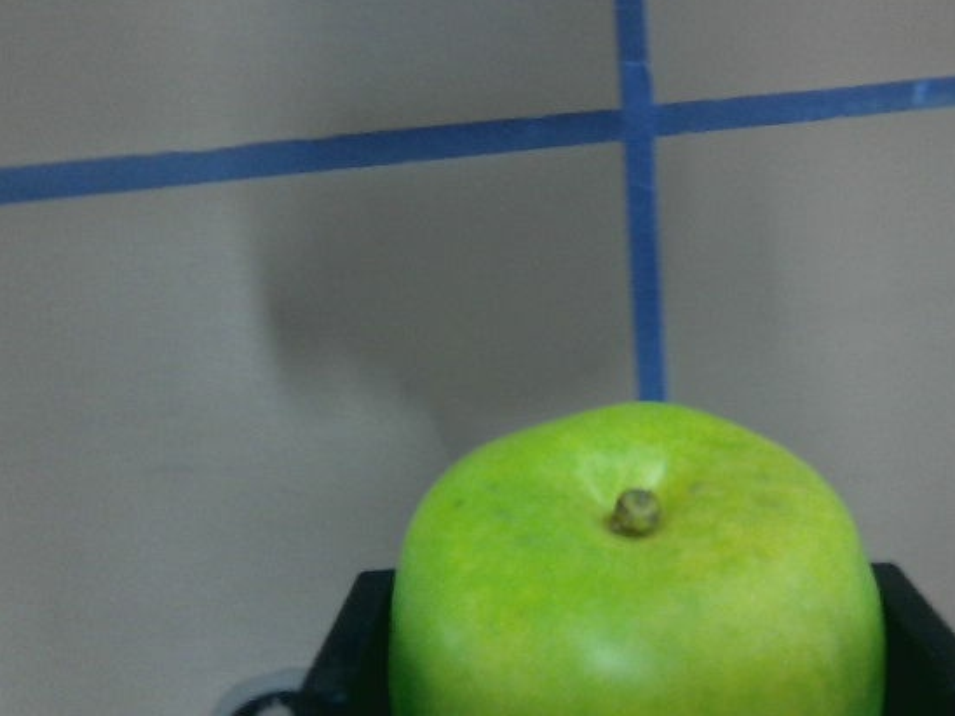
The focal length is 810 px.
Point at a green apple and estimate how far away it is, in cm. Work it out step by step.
Pixel: (635, 558)
Opposite edges: (399, 559), (866, 559)
Size in pixels = 866 − 399 = 467 px
Physical size ≈ 8.2 cm
Depth = focal length × physical size / size in pixels = 810 × 8.2 / 467 = 14.2 cm
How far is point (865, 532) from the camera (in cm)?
27.8
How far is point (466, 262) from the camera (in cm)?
24.3
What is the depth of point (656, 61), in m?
0.25
